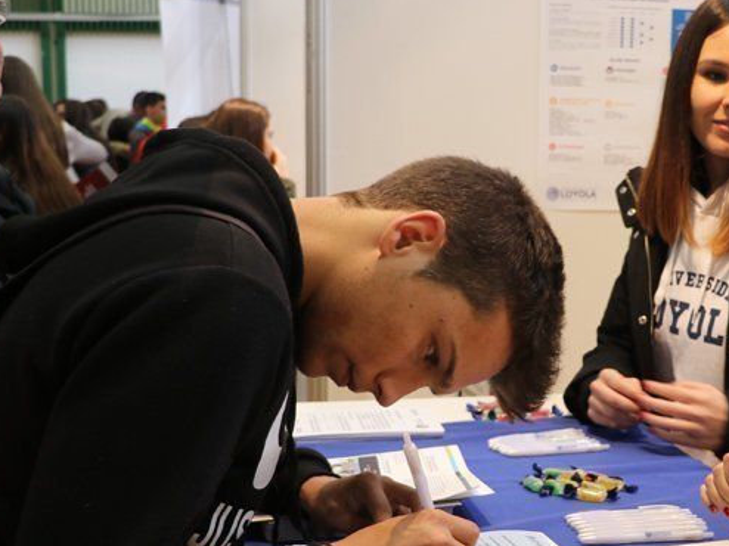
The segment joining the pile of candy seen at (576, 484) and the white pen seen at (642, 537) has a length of 0.6 feet.
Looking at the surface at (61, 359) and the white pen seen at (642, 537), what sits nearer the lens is the surface at (61, 359).
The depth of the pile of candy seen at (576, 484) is 5.8 feet.
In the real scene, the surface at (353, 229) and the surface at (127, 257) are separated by 0.9 feet, point to point.
